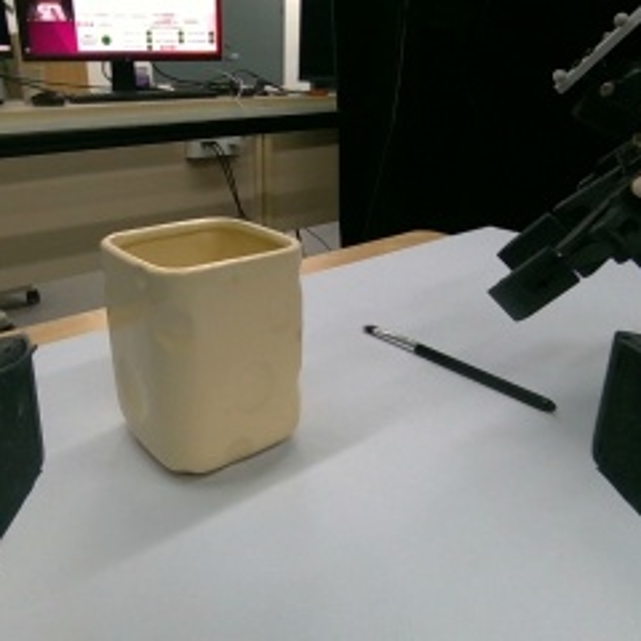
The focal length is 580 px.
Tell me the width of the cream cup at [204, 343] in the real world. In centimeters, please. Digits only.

9.3

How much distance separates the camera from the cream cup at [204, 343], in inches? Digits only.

9.9

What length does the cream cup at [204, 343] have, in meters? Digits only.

0.134

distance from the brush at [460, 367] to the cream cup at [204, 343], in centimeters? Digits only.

20.4

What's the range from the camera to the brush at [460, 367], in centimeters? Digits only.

38.0

